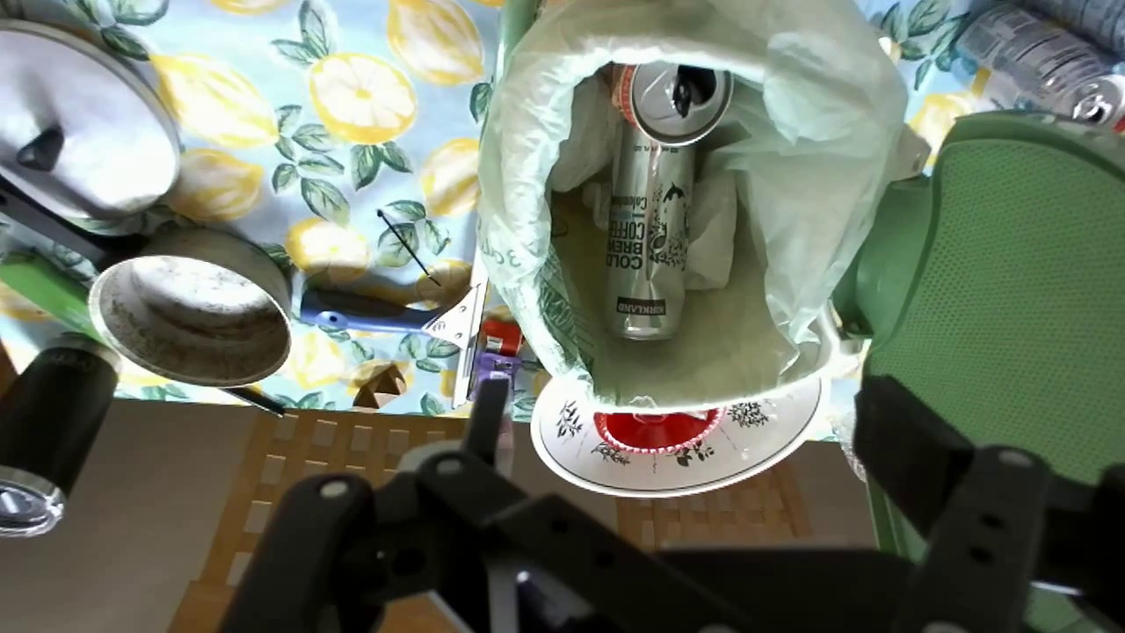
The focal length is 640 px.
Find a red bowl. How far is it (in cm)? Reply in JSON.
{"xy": [635, 432], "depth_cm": 75.9}
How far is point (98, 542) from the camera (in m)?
1.302
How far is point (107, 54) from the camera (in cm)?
46.1
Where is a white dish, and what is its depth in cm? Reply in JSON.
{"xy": [759, 433], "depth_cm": 78.4}
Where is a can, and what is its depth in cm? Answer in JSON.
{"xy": [654, 168], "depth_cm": 43.5}
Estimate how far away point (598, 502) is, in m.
1.140
